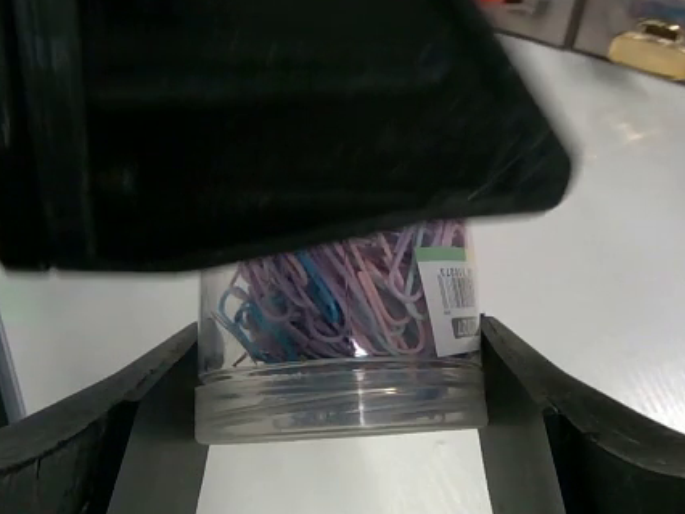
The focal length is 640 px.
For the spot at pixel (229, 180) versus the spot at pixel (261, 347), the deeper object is the spot at pixel (261, 347).
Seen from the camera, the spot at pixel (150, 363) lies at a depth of 4.5 in.
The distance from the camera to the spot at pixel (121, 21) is 3.0 in.
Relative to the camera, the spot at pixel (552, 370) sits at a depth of 4.2 in.
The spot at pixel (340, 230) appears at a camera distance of 3.8 in.
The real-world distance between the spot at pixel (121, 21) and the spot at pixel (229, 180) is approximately 1.0 in.
